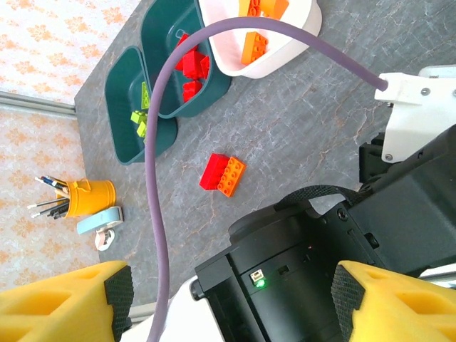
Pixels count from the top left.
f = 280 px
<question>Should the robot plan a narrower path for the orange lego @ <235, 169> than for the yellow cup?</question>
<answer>Yes</answer>
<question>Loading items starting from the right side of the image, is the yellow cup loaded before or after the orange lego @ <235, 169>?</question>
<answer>After</answer>
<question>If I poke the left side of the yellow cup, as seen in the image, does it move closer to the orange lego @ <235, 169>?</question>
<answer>Yes</answer>
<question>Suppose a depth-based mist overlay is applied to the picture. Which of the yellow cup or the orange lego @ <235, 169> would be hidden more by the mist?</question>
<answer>The yellow cup</answer>
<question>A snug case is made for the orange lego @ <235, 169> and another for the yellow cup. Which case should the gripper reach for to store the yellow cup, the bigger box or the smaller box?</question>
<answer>The bigger box</answer>
